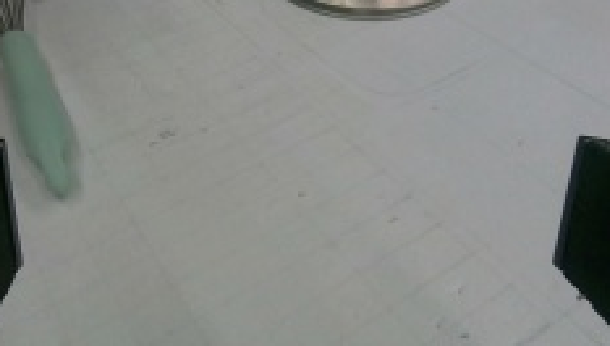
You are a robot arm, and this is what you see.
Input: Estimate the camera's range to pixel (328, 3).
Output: Approx. 38.8 cm
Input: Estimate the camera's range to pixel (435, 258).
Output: Approx. 26.0 cm
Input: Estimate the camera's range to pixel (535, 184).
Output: Approx. 29.0 cm
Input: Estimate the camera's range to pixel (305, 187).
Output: Approx. 28.4 cm
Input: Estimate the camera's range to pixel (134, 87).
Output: Approx. 33.0 cm
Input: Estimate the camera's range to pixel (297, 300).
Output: Approx. 24.2 cm
